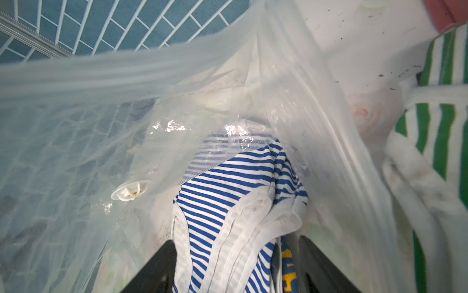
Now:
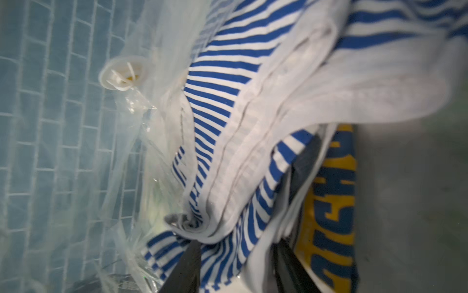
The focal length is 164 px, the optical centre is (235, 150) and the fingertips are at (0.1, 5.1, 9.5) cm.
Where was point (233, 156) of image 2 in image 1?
[228, 255]
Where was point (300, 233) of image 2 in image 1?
out of view
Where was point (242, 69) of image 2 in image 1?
[228, 197]
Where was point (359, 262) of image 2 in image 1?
out of view
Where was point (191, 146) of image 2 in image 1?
[187, 249]
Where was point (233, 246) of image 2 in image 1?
out of view
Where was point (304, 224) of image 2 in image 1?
out of view
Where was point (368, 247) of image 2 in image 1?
out of view
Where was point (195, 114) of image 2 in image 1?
[189, 222]
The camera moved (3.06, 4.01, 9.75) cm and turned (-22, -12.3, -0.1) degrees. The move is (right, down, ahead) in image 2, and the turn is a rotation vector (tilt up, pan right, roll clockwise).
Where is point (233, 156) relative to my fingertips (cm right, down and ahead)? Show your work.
In image 1: (228, 255)
Lens distortion: small, but non-square pixels can throw off triangulation
Estimated depth ≈ 12.4 cm
Right of the camera = (x - centre x) · depth / focal length = (233 - 235) · 12.4 / 164 = -0.2 cm
Down from the camera = (y - centre y) · depth / focal length = (156 - 150) · 12.4 / 164 = 0.5 cm
Offset = (right, down, depth) - fingertips = (-0.2, 0.5, 12.4) - (0.1, 5.1, 9.5) = (-0.3, -4.6, 2.9) cm
If I closed now, would that point be between the fingertips? no
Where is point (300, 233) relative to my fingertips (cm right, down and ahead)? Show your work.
In image 1: out of view, so can't triangulate
Estimated depth ≈ 9.3 cm
Right of the camera ≈ 3.7 cm
Down from the camera ≈ 4.4 cm
Offset = (right, down, depth) - fingertips = (3.7, 4.4, 9.3) - (0.1, 5.1, 9.5) = (3.6, -0.7, -0.2) cm
If I closed now, would that point be between the fingertips? maybe
